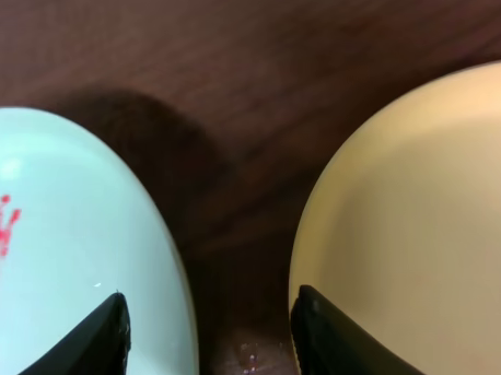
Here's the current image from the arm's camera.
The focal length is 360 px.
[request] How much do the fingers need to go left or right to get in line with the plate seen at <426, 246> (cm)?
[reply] right 8.8 cm
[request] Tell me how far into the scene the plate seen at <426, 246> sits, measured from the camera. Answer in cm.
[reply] about 13.9 cm
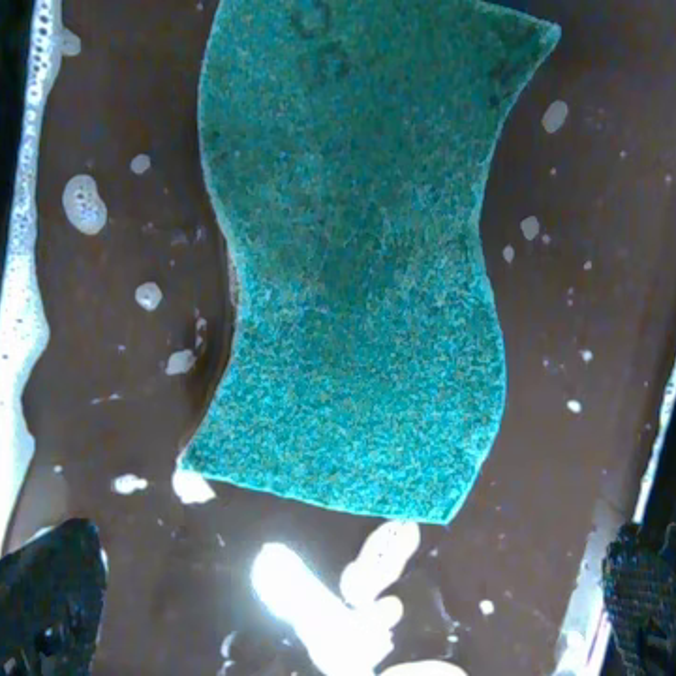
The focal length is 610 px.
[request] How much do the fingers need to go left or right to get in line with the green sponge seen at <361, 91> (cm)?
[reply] right 0.2 cm
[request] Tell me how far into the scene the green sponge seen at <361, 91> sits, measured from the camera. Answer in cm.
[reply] about 14.8 cm
